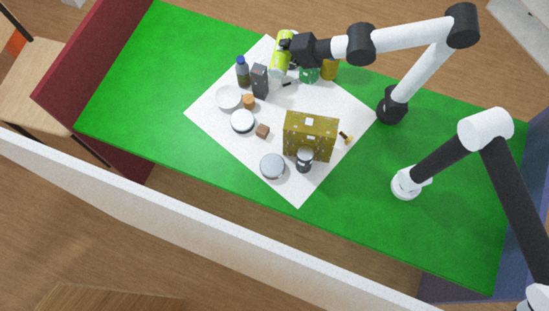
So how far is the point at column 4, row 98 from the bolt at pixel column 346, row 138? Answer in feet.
Around 5 feet

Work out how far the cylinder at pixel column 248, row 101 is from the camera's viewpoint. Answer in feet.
Around 5 feet

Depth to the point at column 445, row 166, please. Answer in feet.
Around 3 feet

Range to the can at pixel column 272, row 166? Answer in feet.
Around 4 feet

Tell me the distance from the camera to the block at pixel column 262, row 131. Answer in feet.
Around 4 feet

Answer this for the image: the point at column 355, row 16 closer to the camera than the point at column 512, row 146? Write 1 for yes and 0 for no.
0

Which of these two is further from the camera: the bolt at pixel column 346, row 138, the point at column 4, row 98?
The point at column 4, row 98

